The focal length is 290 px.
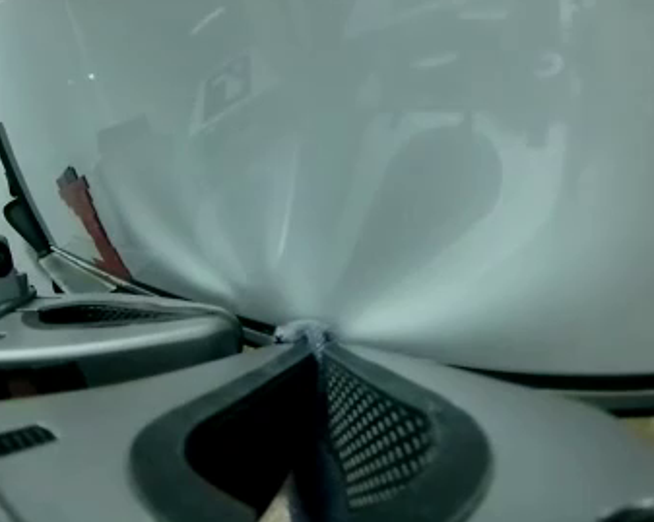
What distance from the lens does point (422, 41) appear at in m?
0.080

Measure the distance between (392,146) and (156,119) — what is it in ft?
0.402

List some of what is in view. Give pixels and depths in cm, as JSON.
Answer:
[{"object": "board", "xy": [511, 99], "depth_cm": 7.7}]

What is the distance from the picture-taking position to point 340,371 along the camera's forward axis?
0.098m

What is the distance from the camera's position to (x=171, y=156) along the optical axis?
0.134 meters

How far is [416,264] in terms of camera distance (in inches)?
4.44

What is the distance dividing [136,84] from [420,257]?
0.168 m

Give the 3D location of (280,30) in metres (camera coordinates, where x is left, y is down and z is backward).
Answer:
(0.018, -0.091, -0.093)

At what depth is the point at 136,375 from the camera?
0.302 ft

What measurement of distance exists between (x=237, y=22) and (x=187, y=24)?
0.030m

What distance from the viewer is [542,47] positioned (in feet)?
0.213

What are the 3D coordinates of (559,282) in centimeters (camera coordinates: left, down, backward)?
(-8.7, 1.1, -9.6)

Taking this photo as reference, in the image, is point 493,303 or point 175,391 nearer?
point 175,391

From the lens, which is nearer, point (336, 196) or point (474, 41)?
point (474, 41)

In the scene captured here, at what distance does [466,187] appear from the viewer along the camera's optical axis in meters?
0.097

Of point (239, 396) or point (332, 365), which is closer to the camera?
point (239, 396)

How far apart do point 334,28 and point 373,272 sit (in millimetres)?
97

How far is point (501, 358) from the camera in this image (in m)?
0.112
